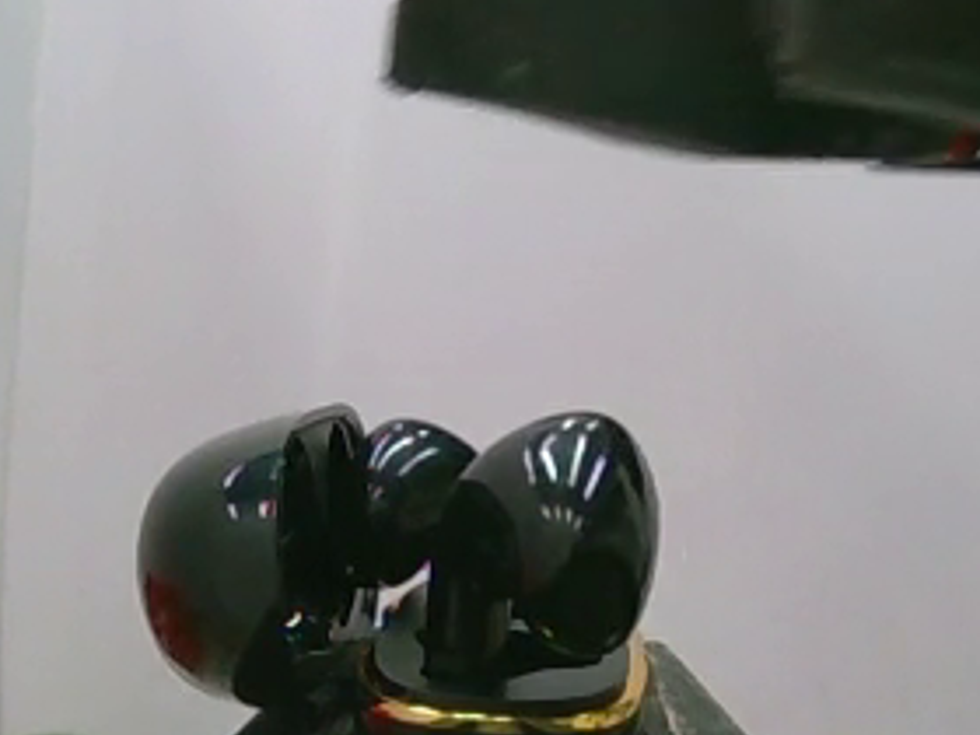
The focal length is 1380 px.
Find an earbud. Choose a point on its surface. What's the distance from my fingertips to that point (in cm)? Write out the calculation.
Where the fingertips would meet: pixel (502, 665), depth ≈ 14.9 cm
Earbud: pixel (250, 537), depth ≈ 9.6 cm
Ahead = object depth - fingertip depth = 9.6 - 14.9 = -5.3 cm
Right of the fingertips ≈ -1.7 cm
Down from the fingertips ≈ -1.5 cm
Distance = √(ahead² + right² + down²) = √((-5.3)² + (-1.7)² + (-1.5)²) = 5.8 cm
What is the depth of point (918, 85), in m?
0.142
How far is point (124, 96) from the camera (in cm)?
88.3
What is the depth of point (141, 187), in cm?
88.9
